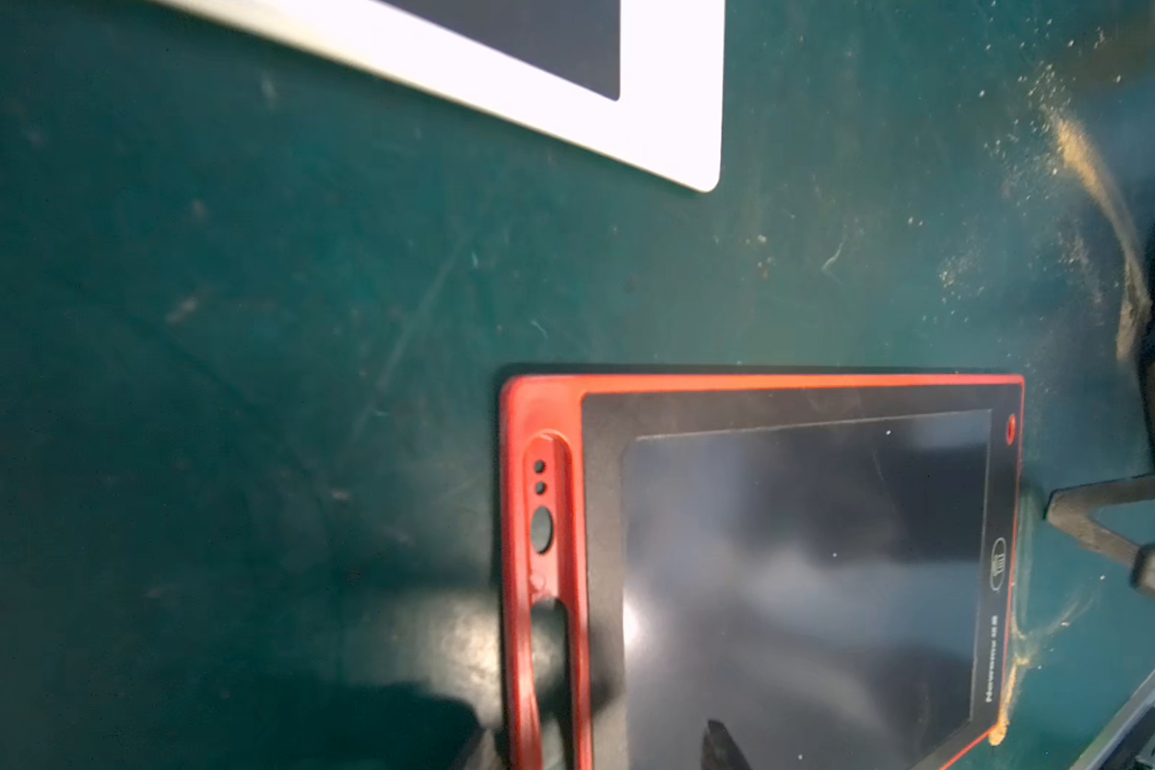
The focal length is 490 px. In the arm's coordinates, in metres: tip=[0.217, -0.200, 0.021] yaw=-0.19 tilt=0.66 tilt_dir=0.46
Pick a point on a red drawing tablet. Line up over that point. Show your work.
Red drawing tablet: pixel (761, 530)
Where the gripper would land: (580, 711)
Offset right in the image ≈ 0.053 m
Offset up in the image ≈ 0.027 m
Image right, in the arm's axes = (cos(yaw), sin(yaw)) = (cos(-0.19), sin(-0.19)) = (0.982, -0.189)
Image up, in the arm's axes = (-sin(yaw), cos(yaw)) = (0.189, 0.982)
Move = offset right × image right + offset up × image up = 0.053 × (0.982, -0.189) + 0.027 × (0.189, 0.982) = (0.057, 0.016) m
Goal = tip + move = (0.217, -0.200) + (0.057, 0.016) = (0.274, -0.184) m
Length of the move = √(0.057² + 0.016²) = 0.059 m
Lined up to begin with (within 0.02 m)? 0.059 ≥ 0.02, so no
